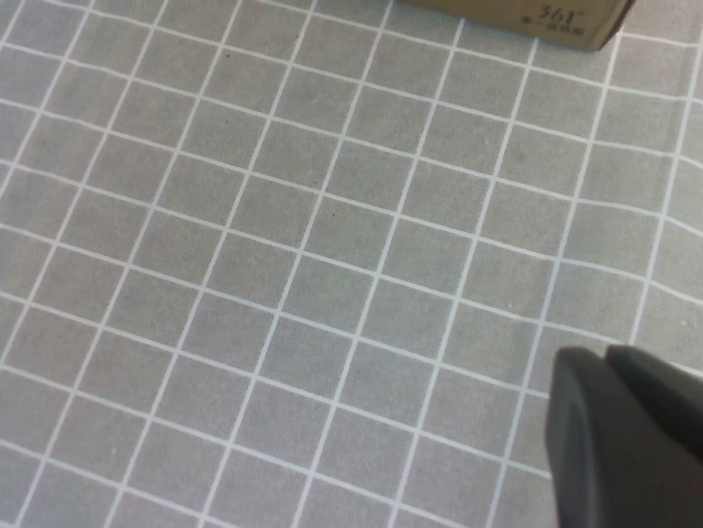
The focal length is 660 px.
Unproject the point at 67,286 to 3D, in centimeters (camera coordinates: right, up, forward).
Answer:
(-16.5, -0.9, 39.9)

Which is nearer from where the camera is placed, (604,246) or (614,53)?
(604,246)

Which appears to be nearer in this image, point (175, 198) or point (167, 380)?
point (167, 380)

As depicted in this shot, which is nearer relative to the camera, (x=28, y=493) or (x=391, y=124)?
(x=28, y=493)

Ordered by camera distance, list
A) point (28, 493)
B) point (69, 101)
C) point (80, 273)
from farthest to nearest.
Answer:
point (69, 101) → point (80, 273) → point (28, 493)

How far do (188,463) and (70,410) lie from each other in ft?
0.247

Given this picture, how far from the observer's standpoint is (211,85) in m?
0.430

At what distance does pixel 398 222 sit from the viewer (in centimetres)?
39.6

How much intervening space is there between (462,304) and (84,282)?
8.88 inches

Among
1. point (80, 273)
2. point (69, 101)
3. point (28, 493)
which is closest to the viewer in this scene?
point (28, 493)

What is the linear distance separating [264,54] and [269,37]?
0.013m

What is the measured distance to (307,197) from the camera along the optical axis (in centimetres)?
40.4

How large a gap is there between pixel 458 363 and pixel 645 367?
0.896 feet

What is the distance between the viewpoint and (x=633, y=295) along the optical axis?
14.59 inches

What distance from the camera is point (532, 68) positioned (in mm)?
417

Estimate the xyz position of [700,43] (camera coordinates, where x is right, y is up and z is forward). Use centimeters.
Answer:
(22.2, 14.2, 41.2)

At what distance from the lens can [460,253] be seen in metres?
0.388

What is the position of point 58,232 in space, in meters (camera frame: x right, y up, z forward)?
(-0.174, 0.024, 0.409)

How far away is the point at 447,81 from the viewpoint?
419 millimetres

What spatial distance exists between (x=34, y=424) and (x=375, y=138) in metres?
0.261

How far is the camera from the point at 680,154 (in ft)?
1.288

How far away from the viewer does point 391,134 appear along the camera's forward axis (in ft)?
1.351

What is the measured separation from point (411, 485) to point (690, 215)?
22.1cm
